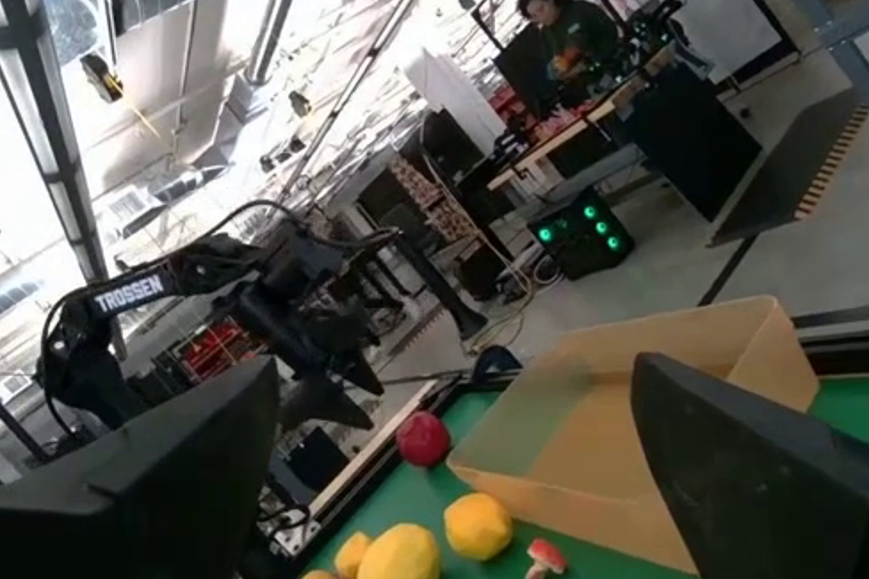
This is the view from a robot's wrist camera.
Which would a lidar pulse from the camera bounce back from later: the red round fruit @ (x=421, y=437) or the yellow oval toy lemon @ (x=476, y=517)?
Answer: the red round fruit
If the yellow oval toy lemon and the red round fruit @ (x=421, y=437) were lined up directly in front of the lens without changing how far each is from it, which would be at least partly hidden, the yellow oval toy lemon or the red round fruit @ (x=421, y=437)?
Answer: the red round fruit
